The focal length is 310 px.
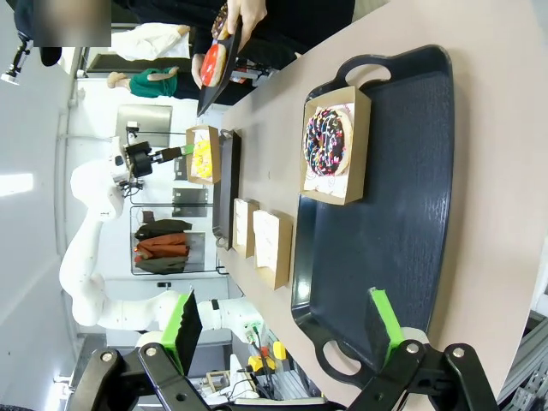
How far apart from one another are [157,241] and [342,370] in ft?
12.949

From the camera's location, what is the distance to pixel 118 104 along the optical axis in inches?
146.08

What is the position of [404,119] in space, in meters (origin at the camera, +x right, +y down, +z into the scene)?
(0.143, -0.103, 0.314)

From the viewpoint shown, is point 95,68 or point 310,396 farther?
point 95,68

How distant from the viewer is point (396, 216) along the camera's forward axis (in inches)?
12.99

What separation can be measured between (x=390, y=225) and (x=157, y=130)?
4.154 meters

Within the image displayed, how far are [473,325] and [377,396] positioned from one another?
0.747 feet

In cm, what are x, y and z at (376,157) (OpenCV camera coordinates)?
(12.3, -6.7, 36.0)

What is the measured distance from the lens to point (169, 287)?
4254mm

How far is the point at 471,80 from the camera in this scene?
9.06 inches

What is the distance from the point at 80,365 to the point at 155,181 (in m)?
2.873

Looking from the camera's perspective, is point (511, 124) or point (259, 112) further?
point (259, 112)

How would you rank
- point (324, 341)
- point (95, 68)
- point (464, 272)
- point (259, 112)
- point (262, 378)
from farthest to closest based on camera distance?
point (95, 68) → point (262, 378) → point (259, 112) → point (324, 341) → point (464, 272)

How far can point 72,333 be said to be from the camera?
3431mm

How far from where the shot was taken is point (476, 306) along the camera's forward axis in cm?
23.1

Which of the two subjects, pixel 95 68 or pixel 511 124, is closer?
pixel 511 124

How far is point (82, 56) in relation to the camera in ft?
11.829

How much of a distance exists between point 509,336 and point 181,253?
4.244m

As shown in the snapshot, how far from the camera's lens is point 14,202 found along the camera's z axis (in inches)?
86.57

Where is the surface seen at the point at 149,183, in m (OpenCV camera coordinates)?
(-1.735, -0.400, 4.050)

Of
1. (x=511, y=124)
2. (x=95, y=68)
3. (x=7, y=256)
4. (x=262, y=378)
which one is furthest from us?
(x=95, y=68)

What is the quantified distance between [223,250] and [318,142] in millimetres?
828

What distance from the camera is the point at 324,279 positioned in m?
0.475
